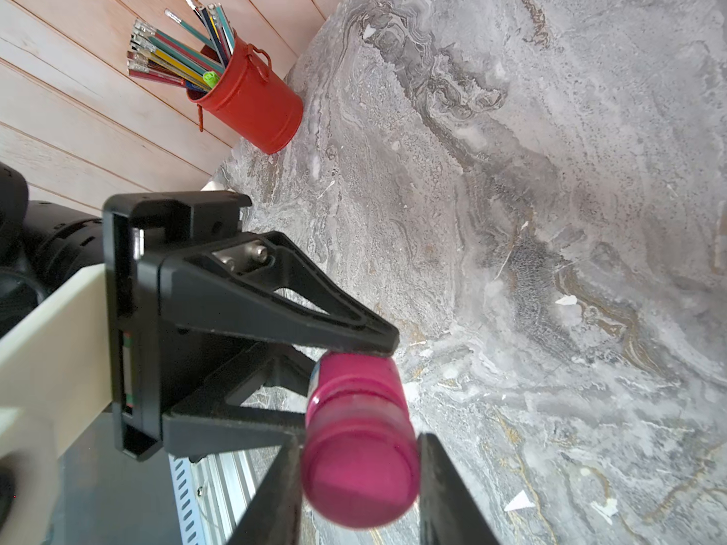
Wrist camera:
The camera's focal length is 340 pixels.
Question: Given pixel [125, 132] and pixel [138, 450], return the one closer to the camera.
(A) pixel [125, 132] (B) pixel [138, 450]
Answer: (B)

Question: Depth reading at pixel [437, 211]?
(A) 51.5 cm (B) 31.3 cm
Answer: (B)

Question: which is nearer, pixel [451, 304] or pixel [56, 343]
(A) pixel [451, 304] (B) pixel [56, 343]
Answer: (B)

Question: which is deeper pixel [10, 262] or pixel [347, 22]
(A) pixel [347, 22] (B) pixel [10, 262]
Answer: (A)

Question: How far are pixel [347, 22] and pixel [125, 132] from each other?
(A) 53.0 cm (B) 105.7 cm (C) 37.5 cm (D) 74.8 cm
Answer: (C)

